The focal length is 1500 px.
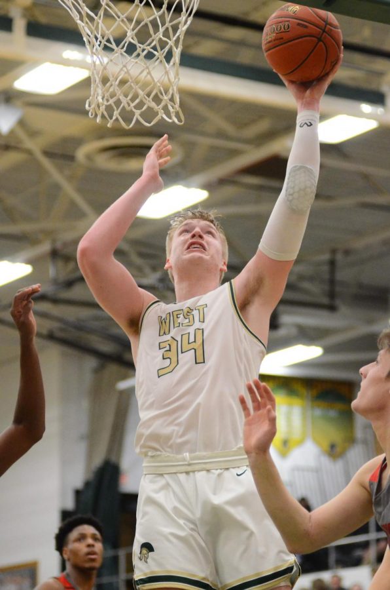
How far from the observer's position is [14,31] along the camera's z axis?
487 inches

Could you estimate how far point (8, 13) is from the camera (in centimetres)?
1362

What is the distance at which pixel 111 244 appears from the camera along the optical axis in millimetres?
5819

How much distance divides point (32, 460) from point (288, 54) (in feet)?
74.2

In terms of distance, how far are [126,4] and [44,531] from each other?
15.4 meters

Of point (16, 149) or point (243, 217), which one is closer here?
point (16, 149)

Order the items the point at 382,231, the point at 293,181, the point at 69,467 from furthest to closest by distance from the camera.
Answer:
1. the point at 69,467
2. the point at 382,231
3. the point at 293,181

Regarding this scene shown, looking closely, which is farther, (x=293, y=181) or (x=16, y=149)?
(x=16, y=149)

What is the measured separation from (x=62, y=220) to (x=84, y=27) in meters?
13.8

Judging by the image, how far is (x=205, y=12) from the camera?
1246cm

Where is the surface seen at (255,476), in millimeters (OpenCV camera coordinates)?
(192, 573, 4752)

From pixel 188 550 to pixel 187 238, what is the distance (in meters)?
1.37

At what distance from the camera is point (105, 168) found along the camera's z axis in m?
16.9

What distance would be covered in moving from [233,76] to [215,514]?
849 cm

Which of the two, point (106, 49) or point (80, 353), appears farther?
point (80, 353)

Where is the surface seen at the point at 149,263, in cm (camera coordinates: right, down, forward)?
(-68, -48, 2257)

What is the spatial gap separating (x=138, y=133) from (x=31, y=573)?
13.0m

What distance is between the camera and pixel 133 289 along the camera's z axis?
5.90 meters

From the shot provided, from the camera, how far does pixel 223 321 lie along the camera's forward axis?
5.58 metres

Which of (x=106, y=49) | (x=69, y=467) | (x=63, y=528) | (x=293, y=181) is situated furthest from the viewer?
(x=69, y=467)

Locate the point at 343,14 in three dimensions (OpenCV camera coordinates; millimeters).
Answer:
(608, -1148, 6162)

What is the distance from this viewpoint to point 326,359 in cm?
2712

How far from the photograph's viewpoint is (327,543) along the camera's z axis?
5.13 metres
